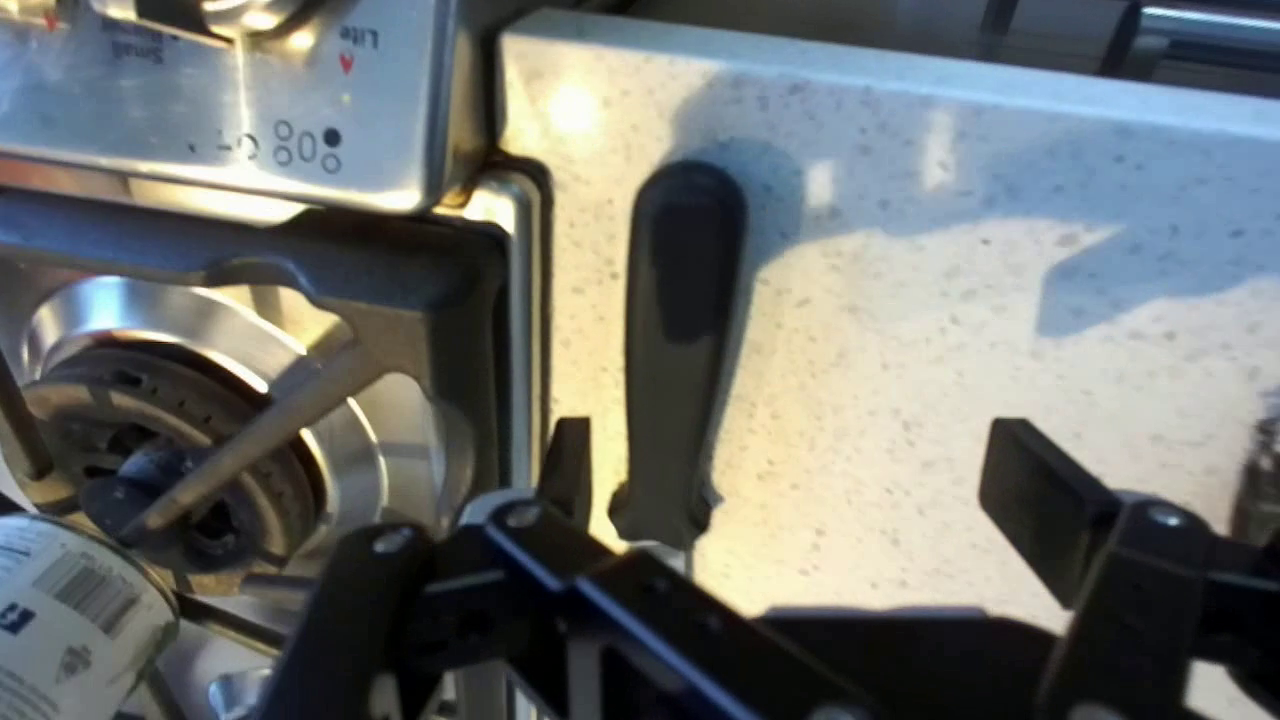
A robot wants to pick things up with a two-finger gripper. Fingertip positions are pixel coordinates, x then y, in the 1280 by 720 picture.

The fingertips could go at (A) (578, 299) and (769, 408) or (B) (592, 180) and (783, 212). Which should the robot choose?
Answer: A

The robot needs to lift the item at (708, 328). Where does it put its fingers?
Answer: [[594, 370], [756, 388]]

